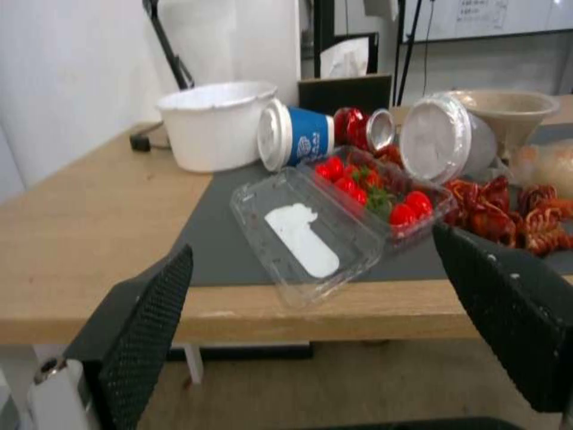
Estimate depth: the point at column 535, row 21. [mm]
2313
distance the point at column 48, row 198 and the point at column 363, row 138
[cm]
50.6
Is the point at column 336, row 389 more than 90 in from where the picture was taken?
No
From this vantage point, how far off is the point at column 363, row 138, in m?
0.456
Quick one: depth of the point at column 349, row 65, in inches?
27.8
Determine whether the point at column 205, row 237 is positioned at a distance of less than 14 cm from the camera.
No
